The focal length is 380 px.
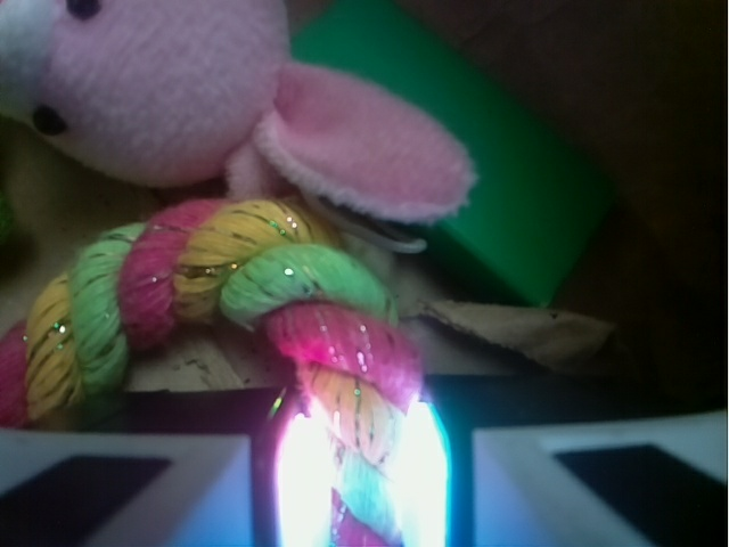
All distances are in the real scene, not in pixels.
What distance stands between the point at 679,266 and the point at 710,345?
0.016 m

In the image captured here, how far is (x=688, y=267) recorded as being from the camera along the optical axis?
0.205 ft

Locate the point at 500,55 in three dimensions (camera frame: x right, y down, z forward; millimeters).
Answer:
(30, -43, 69)

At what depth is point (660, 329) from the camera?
0.064 m

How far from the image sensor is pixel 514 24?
0.067 m

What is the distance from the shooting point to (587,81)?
0.209 ft

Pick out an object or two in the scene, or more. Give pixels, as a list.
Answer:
- rope [273, 292]
- green block [514, 193]
- pink plush bunny [171, 92]

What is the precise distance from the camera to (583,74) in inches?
2.51

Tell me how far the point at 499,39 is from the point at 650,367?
6.8 centimetres

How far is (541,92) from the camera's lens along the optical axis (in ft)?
0.222

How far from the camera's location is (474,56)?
71 millimetres

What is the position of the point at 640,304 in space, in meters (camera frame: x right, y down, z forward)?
(0.054, 0.005, 0.065)

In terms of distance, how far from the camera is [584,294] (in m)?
0.066
